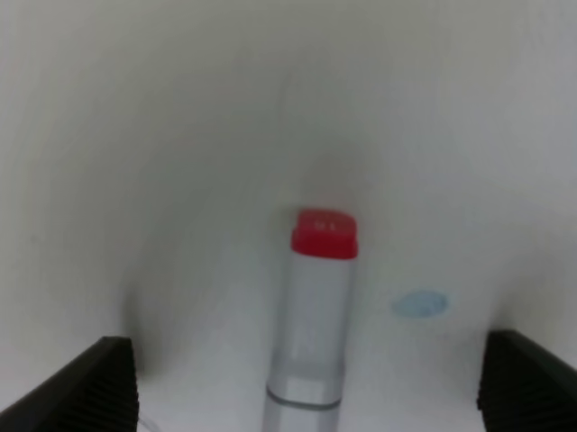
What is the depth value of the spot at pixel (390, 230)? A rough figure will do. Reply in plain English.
Depth: 116 mm.
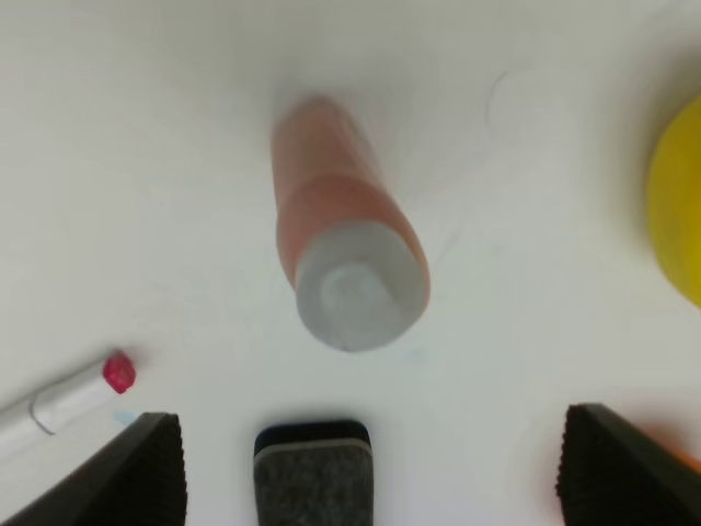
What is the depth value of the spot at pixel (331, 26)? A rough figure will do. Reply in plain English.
Depth: 201 mm.
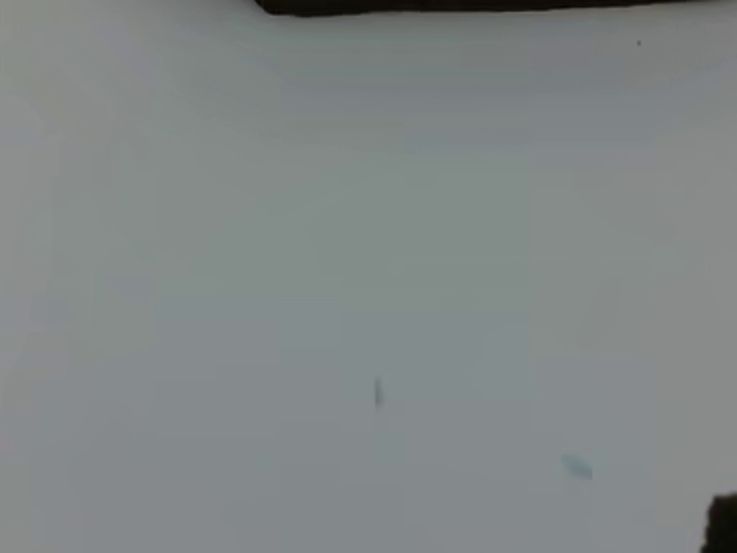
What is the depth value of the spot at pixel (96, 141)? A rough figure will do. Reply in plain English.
Depth: 468 mm.
